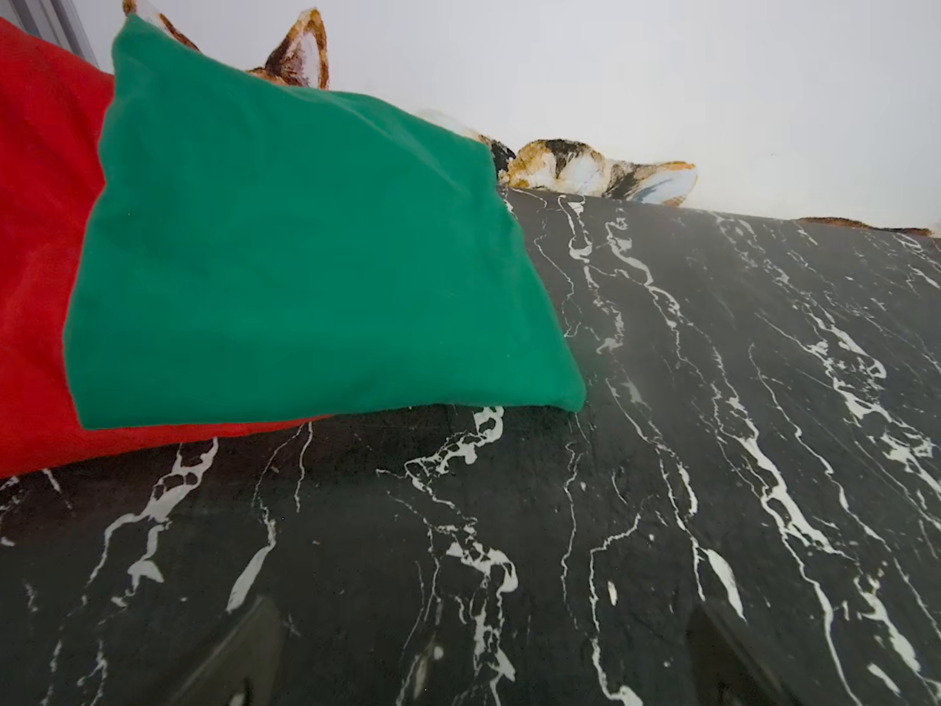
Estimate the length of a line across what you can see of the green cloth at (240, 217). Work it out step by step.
Actual size ≈ 21.0 cm
Edge pixels: (88, 223), (506, 207)
Apparent size = √((506 − 88)² + (223 − 207)²) = 418 px
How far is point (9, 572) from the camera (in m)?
0.149
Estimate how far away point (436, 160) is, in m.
0.276
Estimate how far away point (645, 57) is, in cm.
36.6
